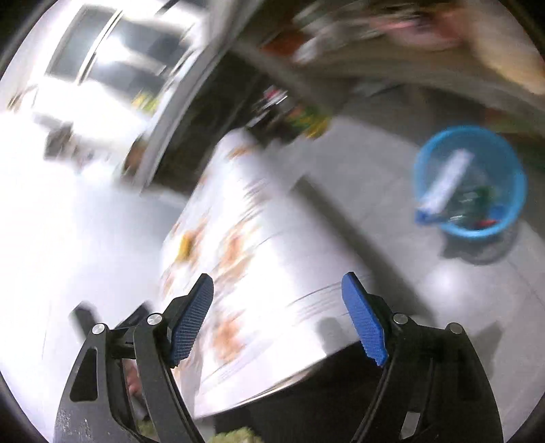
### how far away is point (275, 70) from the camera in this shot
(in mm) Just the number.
795

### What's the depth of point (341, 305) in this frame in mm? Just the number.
177

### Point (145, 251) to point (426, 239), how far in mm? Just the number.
1090

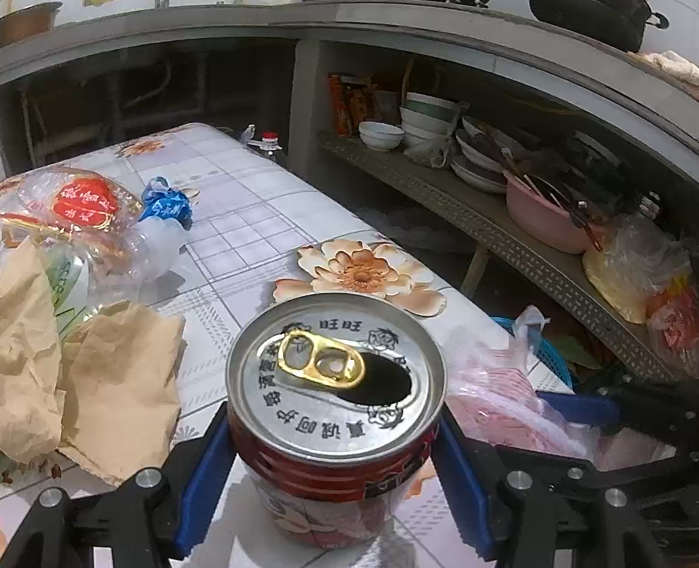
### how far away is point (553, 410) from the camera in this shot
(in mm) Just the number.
169

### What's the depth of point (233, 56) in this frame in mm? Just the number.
1152

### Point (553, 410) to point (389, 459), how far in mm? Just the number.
143

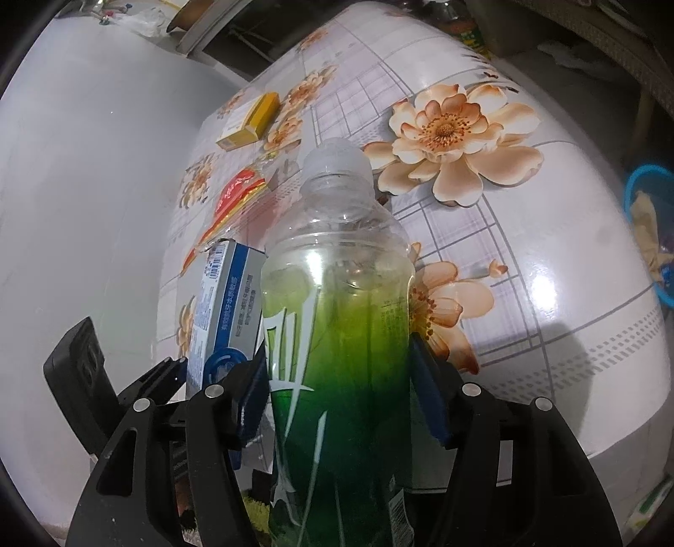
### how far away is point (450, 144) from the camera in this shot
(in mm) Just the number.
137

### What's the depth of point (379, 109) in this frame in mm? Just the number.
184

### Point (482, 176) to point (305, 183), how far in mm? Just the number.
96

